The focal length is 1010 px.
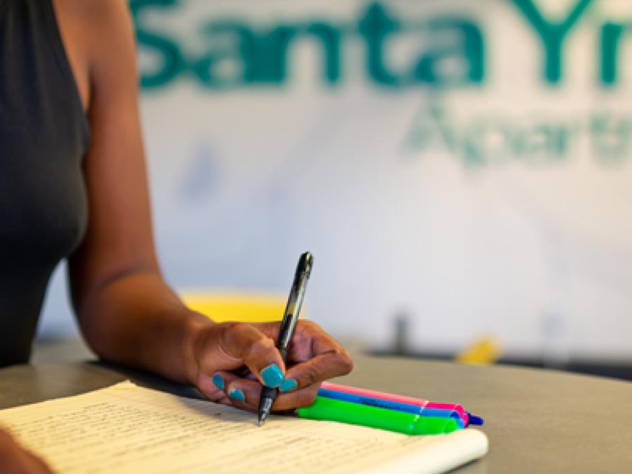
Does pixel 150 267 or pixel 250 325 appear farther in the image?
pixel 150 267

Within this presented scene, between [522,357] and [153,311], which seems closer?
[153,311]

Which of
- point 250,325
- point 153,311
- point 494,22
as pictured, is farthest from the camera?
point 494,22

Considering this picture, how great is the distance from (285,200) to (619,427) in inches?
125

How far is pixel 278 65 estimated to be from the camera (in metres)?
3.99

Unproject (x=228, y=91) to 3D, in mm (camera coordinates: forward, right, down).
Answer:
(4032, -351, -583)

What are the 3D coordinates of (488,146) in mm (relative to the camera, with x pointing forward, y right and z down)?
(3896, 664, -350)

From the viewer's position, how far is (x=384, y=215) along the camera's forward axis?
396 centimetres

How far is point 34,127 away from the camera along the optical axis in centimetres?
122

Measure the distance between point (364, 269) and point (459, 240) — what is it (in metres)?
0.39

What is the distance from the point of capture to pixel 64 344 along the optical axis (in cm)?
344

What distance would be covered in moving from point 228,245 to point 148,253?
2.71 metres

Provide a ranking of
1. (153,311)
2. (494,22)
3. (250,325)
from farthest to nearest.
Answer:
(494,22) → (153,311) → (250,325)

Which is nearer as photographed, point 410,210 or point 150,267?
point 150,267

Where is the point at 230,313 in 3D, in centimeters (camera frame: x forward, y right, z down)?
(224, -19, 17)

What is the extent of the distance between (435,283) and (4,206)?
2.92 meters

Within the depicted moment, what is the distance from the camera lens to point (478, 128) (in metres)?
3.89

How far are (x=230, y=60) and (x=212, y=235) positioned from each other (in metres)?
0.71

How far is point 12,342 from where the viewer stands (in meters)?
1.23

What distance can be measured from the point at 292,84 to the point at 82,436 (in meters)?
3.30

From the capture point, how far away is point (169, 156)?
407 cm

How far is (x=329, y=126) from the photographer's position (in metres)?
3.97

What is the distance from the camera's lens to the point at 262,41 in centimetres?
401
